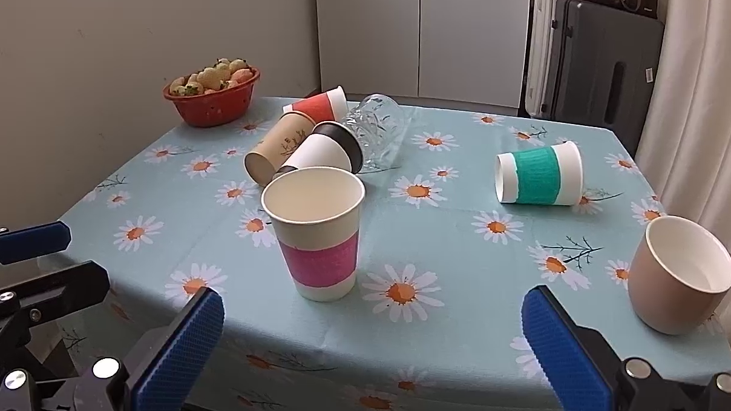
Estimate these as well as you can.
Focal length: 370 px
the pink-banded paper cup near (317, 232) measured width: 6 cm
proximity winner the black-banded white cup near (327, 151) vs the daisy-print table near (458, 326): the daisy-print table
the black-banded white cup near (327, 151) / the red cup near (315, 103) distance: 15 cm
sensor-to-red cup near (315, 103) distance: 52 cm
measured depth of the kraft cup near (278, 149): 42 cm
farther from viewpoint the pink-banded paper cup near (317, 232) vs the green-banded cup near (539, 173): the green-banded cup
